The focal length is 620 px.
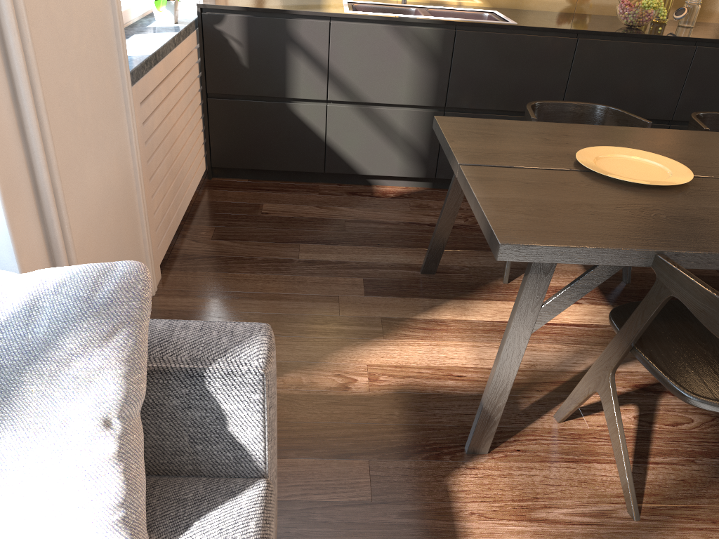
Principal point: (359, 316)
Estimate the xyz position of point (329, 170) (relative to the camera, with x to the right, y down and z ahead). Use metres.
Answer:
(-0.17, -0.82, 3.47)

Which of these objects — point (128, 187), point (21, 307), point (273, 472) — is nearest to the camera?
point (21, 307)

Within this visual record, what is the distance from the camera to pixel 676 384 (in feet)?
4.96

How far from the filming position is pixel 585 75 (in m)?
3.25

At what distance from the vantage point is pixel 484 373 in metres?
2.15

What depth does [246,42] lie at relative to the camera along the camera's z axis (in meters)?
3.10

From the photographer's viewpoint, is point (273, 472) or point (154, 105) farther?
point (154, 105)

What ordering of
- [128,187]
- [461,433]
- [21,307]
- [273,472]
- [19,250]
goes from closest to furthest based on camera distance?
1. [21,307]
2. [273,472]
3. [19,250]
4. [461,433]
5. [128,187]

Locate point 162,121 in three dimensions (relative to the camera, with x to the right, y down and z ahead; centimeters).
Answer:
(-80, -79, 253)

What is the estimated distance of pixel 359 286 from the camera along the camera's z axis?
8.49 ft

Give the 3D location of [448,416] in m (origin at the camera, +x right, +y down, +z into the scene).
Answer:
(0.28, 0.32, 1.95)

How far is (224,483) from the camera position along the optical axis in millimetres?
1143

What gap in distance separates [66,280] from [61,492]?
0.31m

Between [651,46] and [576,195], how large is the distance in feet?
6.50

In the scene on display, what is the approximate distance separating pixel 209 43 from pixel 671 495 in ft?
9.23

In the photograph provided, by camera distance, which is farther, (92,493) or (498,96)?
(498,96)

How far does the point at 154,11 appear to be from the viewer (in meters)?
2.86

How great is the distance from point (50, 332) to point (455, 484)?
117 centimetres

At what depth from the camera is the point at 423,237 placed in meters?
3.03

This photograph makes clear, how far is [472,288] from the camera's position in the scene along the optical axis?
2.64m

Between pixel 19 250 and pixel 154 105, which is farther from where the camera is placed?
pixel 154 105

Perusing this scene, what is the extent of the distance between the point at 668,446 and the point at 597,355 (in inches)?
18.2

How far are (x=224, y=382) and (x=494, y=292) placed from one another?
1780mm
